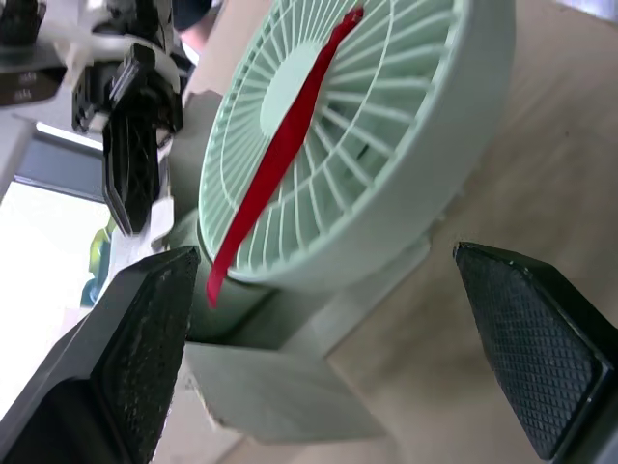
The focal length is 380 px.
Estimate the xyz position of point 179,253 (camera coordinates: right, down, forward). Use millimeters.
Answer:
(-30, 5, 89)

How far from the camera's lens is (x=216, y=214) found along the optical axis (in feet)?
0.50

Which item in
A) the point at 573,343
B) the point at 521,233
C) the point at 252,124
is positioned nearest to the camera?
the point at 573,343

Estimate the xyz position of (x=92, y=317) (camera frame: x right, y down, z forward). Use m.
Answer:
(-0.036, 0.014, 0.063)

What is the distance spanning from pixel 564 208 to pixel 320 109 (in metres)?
0.08

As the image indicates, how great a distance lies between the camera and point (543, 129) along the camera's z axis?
13.3cm

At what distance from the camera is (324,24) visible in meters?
0.14

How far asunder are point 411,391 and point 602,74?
128mm

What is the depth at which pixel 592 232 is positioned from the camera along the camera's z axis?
11.2 centimetres

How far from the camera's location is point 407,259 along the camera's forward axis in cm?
16.7

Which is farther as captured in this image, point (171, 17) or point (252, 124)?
point (171, 17)

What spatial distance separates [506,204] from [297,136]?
0.08m

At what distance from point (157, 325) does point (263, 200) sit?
61mm

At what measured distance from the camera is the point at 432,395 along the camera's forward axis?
140 mm

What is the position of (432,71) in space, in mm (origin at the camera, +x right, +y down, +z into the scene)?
(28, -36, 86)

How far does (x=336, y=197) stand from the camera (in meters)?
0.10

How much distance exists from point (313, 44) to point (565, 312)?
0.12 m

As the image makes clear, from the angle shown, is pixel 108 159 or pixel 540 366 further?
pixel 108 159

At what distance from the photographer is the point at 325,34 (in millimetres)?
134

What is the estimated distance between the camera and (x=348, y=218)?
9.2 cm

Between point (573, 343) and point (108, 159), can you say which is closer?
point (573, 343)

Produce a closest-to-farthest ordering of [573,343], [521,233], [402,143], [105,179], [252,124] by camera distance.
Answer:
[573,343] < [402,143] < [521,233] < [252,124] < [105,179]

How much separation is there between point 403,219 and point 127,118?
0.20m
